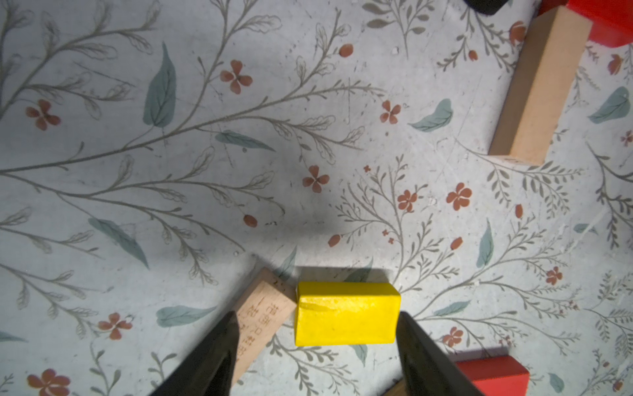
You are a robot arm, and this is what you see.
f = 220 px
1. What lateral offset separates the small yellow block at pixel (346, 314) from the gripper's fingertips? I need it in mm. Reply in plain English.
I'd say 17 millimeters to the right.
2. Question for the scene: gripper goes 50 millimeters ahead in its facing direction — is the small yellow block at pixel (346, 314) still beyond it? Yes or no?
No
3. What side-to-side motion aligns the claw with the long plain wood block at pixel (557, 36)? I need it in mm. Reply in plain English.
Something like 127 millimeters to the right.
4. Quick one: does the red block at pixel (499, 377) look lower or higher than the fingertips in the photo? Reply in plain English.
In the photo, the red block at pixel (499, 377) appears lower than the fingertips.
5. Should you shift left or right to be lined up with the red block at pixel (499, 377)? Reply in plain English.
Right!
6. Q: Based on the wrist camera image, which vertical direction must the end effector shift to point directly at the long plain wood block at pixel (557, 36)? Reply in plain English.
Up, in its own frame.
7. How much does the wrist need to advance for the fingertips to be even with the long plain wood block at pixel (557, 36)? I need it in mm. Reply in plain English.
Estimated 78 millimeters.
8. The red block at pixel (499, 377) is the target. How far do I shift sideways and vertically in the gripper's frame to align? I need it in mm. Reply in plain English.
You'd move 128 millimeters to the right and 85 millimeters down.
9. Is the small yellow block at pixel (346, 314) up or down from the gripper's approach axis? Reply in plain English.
The gripper should go down.
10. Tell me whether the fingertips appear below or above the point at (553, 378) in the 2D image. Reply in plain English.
The fingertips appear above the point at (553, 378) in the 2D image.
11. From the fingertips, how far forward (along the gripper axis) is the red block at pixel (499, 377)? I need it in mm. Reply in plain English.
Still 22 millimeters.
